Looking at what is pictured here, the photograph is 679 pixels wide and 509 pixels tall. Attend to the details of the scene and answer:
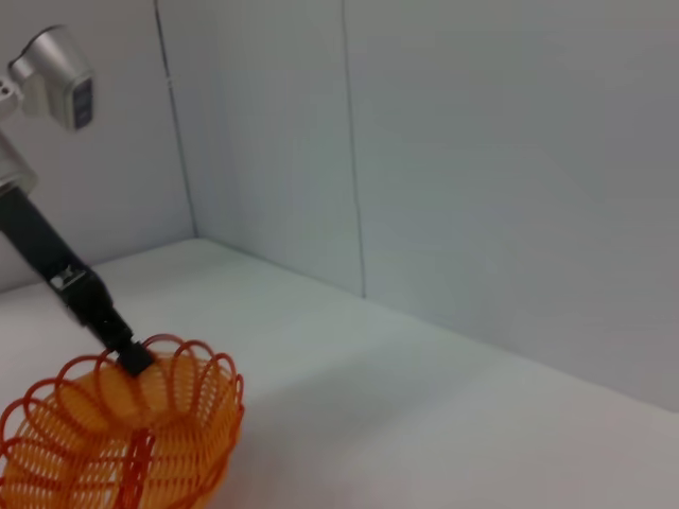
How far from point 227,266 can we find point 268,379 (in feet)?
1.03

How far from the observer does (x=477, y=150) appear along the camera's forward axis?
1.714ft

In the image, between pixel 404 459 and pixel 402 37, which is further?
pixel 402 37

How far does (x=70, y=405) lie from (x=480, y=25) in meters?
0.41

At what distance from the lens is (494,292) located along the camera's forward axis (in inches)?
21.61

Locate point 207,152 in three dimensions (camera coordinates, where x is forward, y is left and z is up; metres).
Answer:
(0.897, 0.194, 0.145)

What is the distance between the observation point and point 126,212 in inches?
36.24

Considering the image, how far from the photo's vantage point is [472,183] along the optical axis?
537 mm

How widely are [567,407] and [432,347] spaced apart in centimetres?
14.0

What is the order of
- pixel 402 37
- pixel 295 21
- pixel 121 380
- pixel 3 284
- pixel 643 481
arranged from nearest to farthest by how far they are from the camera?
pixel 643 481, pixel 121 380, pixel 402 37, pixel 295 21, pixel 3 284

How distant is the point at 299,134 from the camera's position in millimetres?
713

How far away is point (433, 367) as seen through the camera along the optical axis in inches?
21.65

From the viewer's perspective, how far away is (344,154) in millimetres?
659

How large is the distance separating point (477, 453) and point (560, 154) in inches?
8.64

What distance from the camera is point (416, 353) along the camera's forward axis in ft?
1.89

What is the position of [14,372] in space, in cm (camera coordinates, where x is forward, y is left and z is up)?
(62.1, 31.8, -11.2)

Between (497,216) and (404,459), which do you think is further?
(497,216)

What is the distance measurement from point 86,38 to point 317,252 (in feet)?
1.40

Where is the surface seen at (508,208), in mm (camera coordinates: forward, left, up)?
(514, -129, 38)

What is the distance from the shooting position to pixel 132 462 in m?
0.44

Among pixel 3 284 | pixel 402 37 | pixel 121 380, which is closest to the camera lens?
pixel 121 380

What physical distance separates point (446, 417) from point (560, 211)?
17.5 cm
